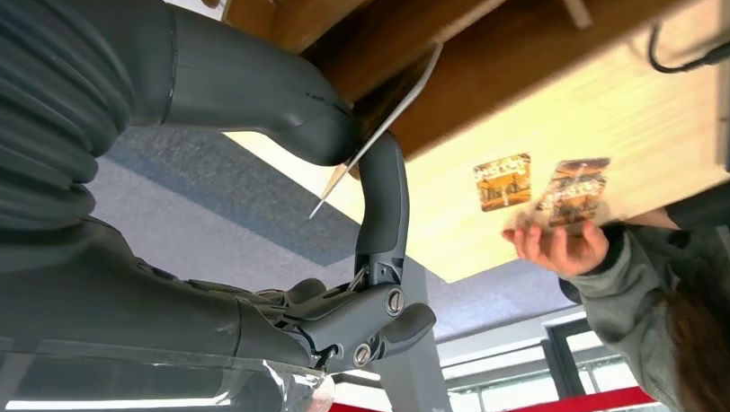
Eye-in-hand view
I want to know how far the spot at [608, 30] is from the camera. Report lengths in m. about 0.131 meters
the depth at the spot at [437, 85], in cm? about 16.4 centimeters
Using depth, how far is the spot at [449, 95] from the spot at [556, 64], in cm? about 4.0 centimeters
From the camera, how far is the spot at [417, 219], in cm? about 49.7 centimeters
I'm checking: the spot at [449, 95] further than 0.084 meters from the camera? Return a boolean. true
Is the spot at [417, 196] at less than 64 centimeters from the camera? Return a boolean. true
